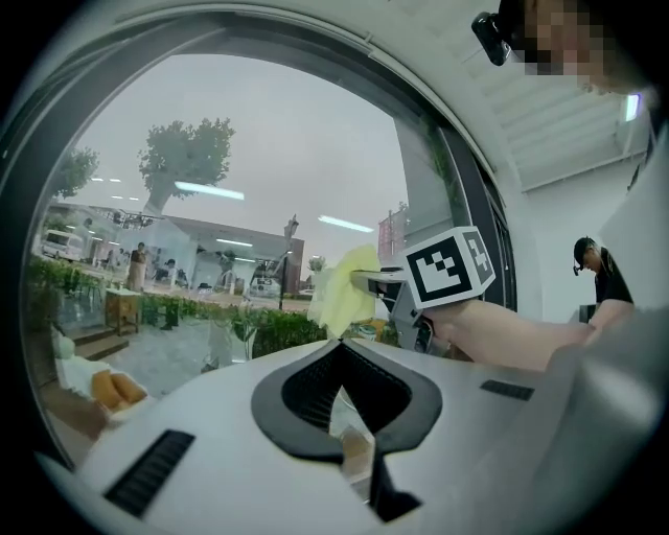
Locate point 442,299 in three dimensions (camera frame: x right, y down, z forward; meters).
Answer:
(0.092, 0.031, 0.121)

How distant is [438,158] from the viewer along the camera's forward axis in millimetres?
885

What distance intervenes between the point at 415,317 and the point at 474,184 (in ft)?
3.399

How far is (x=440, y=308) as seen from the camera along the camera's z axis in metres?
0.139

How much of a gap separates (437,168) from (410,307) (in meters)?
1.185

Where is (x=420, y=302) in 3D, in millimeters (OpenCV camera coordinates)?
(79, 37, 136)

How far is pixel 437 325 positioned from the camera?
0.498 feet

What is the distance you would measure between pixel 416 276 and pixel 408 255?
0.070 ft

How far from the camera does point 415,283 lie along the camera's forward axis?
0.140 metres

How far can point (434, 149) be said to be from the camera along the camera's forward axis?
0.908 m

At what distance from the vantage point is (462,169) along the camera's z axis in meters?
0.746

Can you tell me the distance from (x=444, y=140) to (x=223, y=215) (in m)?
1.411

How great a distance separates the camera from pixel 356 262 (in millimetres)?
261

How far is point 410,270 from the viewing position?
0.468 feet

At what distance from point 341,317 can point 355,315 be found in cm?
2.7

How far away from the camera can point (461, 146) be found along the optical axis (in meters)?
0.735

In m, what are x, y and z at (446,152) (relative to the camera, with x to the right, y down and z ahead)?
(0.757, -0.774, 0.824)
